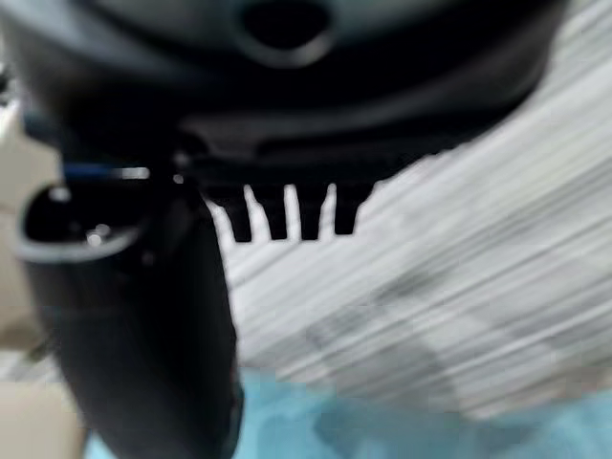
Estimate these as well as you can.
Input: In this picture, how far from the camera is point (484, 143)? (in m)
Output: 0.293 metres.
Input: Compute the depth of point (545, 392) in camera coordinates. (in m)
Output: 0.208 metres.
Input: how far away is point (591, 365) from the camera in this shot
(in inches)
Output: 7.8 inches.
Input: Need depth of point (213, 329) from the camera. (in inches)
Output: 3.8 inches.
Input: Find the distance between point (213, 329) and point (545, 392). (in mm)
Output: 248 millimetres.
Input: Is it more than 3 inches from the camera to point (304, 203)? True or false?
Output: True.
